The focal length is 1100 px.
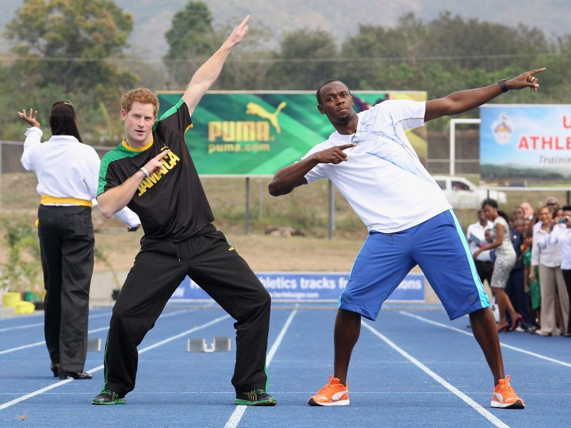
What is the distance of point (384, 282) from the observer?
6758mm

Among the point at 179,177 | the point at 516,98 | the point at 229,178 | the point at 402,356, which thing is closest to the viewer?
the point at 179,177

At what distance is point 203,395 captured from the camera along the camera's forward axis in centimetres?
733

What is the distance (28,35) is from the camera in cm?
7100

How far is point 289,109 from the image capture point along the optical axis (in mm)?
33938

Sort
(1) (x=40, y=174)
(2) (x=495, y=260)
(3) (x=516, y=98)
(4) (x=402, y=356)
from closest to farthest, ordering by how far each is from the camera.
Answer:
(1) (x=40, y=174) → (4) (x=402, y=356) → (2) (x=495, y=260) → (3) (x=516, y=98)

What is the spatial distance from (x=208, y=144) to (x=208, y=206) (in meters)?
27.2

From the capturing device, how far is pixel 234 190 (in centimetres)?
4999

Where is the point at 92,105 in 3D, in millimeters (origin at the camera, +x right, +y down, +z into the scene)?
(-10781, -6064, 61610)

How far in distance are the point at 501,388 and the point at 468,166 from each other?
4784cm

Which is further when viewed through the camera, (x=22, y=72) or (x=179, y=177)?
(x=22, y=72)

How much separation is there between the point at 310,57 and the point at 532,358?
69.5 meters

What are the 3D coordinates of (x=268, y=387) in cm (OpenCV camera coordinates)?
(-12, 126, 802)

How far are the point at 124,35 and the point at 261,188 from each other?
2757cm

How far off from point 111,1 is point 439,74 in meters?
21.9

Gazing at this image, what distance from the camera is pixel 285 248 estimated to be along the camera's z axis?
40751 millimetres

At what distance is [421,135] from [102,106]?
2716 cm

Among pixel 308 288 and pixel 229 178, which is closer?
pixel 308 288

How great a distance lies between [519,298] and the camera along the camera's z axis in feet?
55.4

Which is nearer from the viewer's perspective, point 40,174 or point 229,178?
point 40,174

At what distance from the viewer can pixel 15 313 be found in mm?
22258

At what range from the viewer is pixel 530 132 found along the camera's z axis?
31.1 metres

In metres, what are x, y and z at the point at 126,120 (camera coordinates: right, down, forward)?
(-0.96, -0.57, 6.68)
